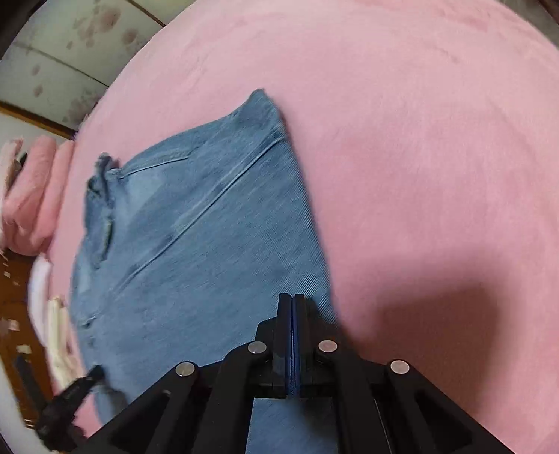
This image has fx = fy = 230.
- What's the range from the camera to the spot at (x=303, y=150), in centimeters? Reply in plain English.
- The camera is separated from the spot at (x=303, y=150) by 15.8 centimeters.
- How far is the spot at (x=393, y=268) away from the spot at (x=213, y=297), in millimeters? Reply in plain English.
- The Euclidean distance from the spot at (x=393, y=268) to the spot at (x=213, y=297) measures 125 millimeters.
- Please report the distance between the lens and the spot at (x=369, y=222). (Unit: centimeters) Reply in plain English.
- From the viewpoint of this photo, the spot at (x=369, y=222) is 13.0 centimeters away.
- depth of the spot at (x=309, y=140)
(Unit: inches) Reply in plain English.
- The distance between the lens and the spot at (x=309, y=140) is 6.2 inches.
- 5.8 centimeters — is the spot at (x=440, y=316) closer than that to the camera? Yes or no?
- no
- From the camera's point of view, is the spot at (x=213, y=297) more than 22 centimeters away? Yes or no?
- no
